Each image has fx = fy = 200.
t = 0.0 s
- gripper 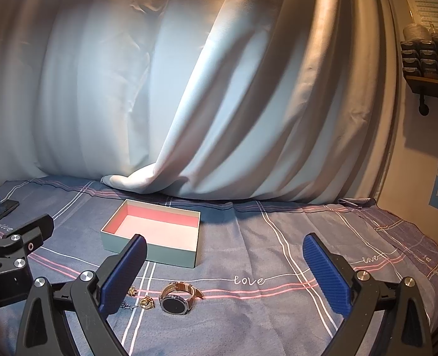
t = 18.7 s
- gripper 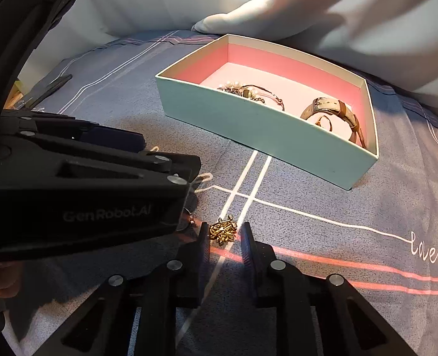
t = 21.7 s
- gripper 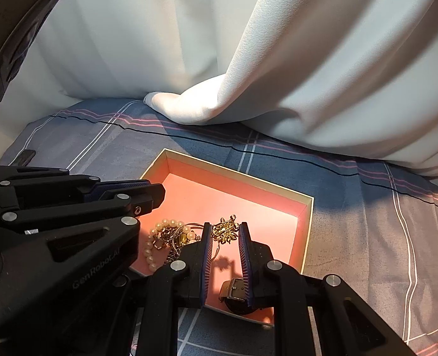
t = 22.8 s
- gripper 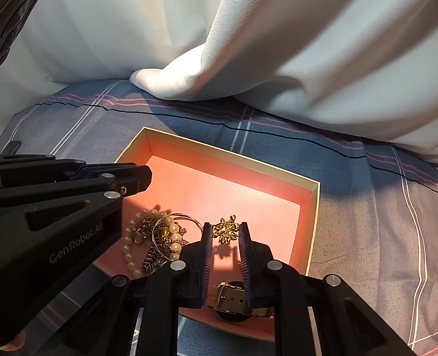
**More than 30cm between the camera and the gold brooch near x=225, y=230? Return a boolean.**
False

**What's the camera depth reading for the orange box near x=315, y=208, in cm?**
16.0cm.

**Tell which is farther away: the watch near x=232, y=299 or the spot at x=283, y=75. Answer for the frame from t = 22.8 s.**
The spot at x=283, y=75.

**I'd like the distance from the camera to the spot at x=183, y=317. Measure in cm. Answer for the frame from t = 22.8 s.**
14.1cm.

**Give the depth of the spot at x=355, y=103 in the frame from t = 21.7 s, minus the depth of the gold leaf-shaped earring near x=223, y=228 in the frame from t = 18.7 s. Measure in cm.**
5.5cm.

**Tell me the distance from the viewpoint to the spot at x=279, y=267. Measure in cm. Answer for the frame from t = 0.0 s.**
37.5cm.

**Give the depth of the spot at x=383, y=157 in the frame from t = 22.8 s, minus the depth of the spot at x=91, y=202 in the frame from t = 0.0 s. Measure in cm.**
-24.2cm.

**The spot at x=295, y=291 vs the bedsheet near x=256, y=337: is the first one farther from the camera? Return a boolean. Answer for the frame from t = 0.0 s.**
True

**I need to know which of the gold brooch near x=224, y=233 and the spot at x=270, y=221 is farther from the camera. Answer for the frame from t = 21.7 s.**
The spot at x=270, y=221.

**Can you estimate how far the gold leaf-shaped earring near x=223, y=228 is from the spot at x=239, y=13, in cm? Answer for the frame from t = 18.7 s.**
31.2cm.

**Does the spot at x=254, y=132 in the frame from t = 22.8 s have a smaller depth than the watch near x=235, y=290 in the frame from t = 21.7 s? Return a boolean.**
False

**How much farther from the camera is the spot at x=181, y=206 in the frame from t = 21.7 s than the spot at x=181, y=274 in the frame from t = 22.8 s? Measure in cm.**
18.0cm.

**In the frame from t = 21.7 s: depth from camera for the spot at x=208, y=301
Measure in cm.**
17.5cm.

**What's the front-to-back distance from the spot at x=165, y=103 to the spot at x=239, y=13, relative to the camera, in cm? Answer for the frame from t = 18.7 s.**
4.6cm.

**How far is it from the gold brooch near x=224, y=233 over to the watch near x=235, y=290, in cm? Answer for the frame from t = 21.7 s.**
6.0cm.

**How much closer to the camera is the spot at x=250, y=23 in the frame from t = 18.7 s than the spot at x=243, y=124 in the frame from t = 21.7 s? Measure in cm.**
11.5cm.

